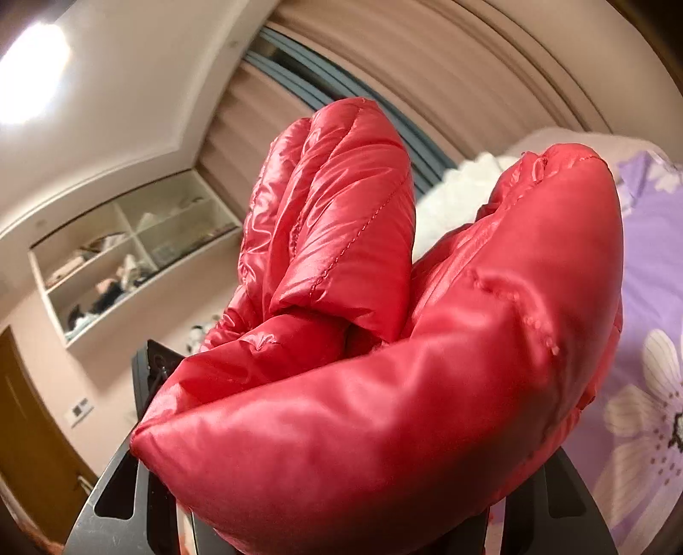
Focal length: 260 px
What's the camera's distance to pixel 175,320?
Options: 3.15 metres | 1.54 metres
1.54 metres
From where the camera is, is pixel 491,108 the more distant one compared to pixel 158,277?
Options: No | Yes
No
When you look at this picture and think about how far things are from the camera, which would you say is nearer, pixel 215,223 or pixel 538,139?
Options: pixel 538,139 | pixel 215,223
pixel 538,139
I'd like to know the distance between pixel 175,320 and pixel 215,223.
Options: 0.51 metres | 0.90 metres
0.90 metres
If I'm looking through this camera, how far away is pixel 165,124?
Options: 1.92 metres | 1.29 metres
1.29 metres
